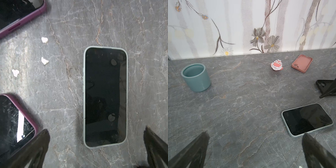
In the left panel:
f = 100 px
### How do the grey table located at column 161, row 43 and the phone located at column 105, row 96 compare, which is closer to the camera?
The phone.

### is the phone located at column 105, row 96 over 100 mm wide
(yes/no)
No.

